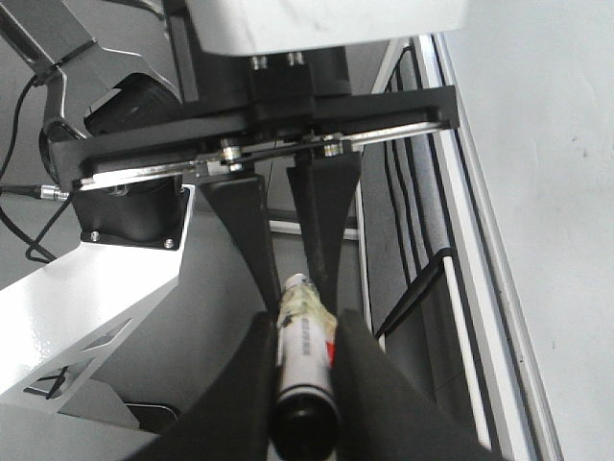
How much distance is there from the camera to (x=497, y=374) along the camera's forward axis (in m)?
0.41

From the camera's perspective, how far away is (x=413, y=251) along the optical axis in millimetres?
626

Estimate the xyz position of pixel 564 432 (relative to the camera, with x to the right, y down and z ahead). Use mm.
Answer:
(177, 147, 329)

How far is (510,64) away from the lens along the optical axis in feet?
1.47

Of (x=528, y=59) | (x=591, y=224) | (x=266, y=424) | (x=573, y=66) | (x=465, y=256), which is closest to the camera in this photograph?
(x=266, y=424)

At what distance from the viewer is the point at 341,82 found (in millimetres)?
174

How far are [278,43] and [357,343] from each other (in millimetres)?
61

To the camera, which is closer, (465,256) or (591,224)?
(591,224)

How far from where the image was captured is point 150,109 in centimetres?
36.2

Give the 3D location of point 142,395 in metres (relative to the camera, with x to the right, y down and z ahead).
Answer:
(-0.372, 0.386, 1.046)

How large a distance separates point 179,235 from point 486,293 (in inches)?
12.08

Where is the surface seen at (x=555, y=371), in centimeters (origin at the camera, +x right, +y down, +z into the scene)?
(17.8, 10.9, 34.4)

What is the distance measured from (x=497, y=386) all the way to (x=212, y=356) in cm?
84.0

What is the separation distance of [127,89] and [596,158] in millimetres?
346

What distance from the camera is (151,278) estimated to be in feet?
1.49

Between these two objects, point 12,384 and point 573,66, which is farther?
point 12,384

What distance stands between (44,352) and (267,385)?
44.9cm

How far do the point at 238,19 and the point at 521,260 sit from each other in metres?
0.37

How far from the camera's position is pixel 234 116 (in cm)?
16.3

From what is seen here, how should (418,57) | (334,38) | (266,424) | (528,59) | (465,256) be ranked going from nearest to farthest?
(266,424) → (334,38) → (528,59) → (465,256) → (418,57)

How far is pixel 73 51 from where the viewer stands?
13.37 inches

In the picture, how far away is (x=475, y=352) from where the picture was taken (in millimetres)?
472

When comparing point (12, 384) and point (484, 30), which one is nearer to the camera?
point (12, 384)
